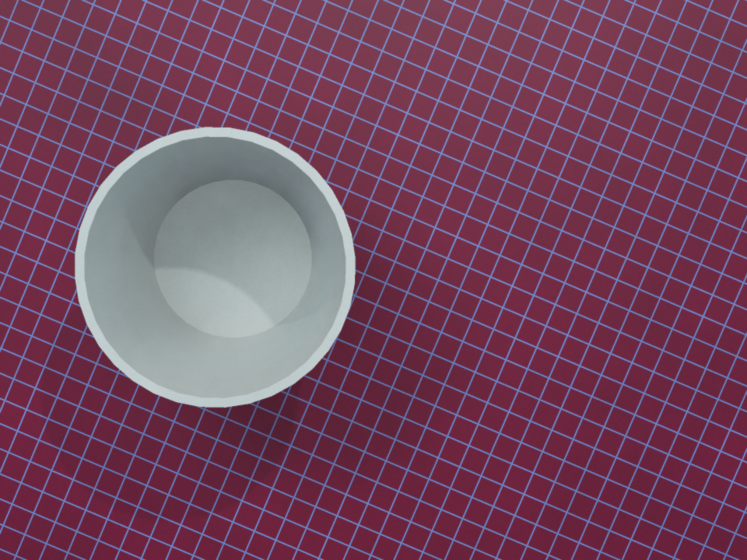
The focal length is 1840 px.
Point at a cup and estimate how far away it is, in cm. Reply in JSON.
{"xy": [215, 267], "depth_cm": 66.3}
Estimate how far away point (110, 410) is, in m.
0.67
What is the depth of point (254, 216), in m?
0.66
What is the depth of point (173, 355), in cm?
62.4
